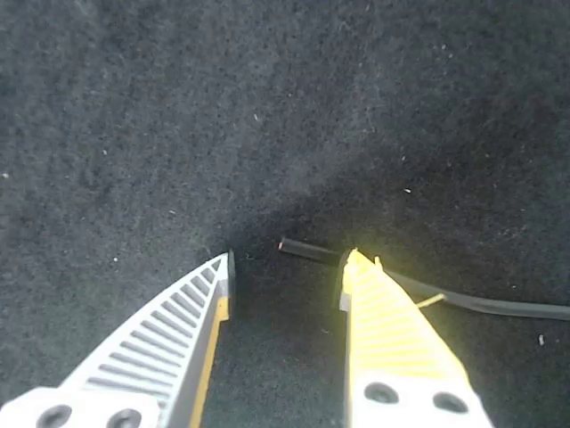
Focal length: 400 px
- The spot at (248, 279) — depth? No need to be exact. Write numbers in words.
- one hundred sixteen millimetres
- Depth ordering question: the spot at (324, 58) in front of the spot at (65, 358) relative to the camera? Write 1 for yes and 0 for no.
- 1
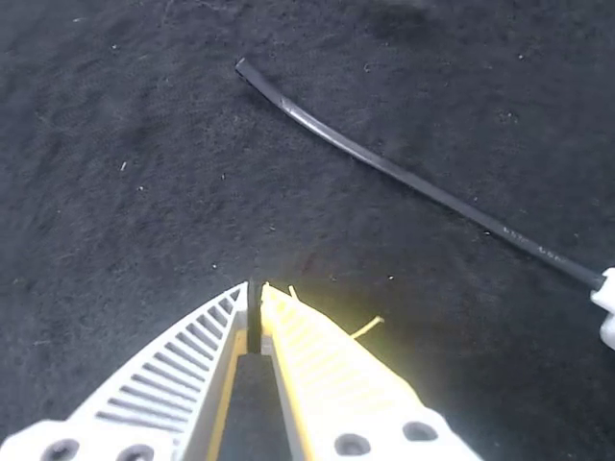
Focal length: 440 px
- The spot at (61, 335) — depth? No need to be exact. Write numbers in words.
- one hundred thirty-nine millimetres
